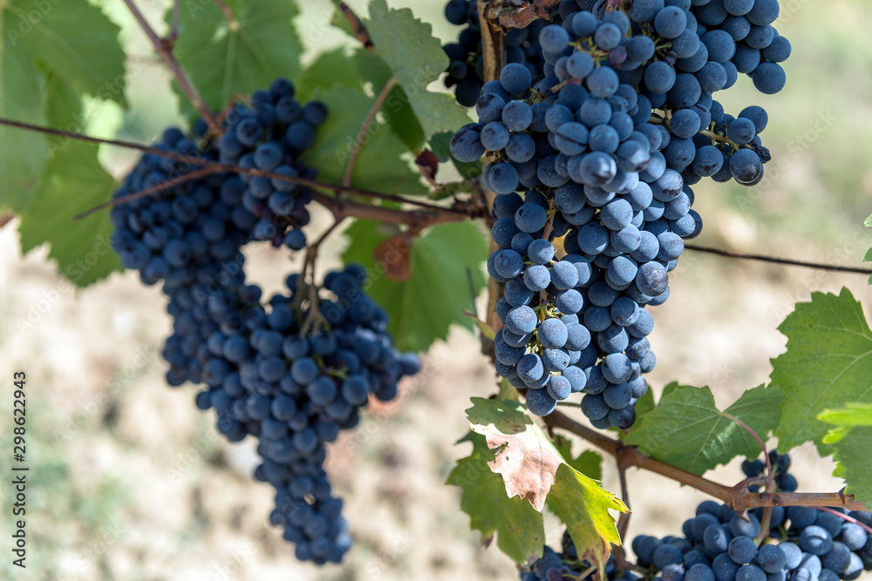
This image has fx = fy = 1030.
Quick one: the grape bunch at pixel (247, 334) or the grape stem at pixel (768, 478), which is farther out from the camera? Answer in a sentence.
Given the grape stem at pixel (768, 478) and the grape bunch at pixel (247, 334), the farther one from the lens is the grape bunch.
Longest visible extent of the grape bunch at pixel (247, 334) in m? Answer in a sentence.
The estimate for the length of the grape bunch at pixel (247, 334) is 0.224 m.
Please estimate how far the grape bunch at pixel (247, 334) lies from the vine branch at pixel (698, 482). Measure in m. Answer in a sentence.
The 3D distance between the grape bunch at pixel (247, 334) and the vine branch at pixel (698, 482) comes to 0.227 m.
